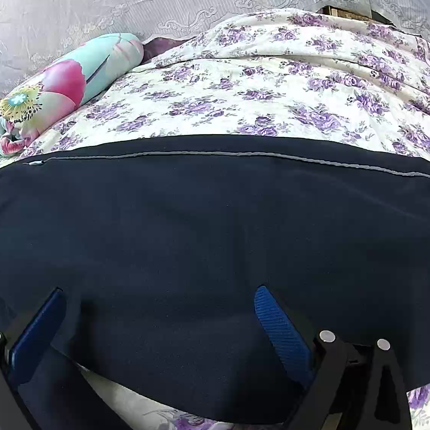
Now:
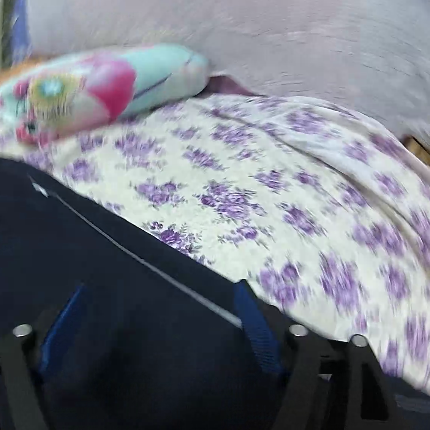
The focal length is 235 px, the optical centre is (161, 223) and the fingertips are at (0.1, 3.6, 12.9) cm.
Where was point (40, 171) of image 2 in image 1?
[32, 157]
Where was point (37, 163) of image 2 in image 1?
[27, 155]
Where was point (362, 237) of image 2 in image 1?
[319, 86]
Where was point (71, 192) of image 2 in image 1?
[64, 151]
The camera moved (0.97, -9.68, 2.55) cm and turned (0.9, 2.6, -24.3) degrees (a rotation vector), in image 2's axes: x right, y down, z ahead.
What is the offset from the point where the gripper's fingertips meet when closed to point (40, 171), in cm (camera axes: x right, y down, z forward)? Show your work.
Match in image 1: (32, 157)
Lens distortion: too large to triangulate
Depth ≈ 26.1 cm
Right of the camera ≈ -15.2 cm
Down from the camera ≈ -6.4 cm
Offset = (right, down, depth) - fingertips = (-15.2, -6.4, 26.1) - (0.1, 3.6, 12.9) = (-15.3, -10.0, 13.2) cm
If I closed now, would that point be between the fingertips? no
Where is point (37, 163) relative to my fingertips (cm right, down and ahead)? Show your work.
Match in image 1: (27, 155)
Lens distortion: too large to triangulate
Depth ≈ 28.6 cm
Right of the camera ≈ -17.2 cm
Down from the camera ≈ -8.3 cm
Offset = (right, down, depth) - fingertips = (-17.2, -8.3, 28.6) - (0.1, 3.6, 12.9) = (-17.3, -11.9, 15.7) cm
If I closed now, would that point be between the fingertips? no
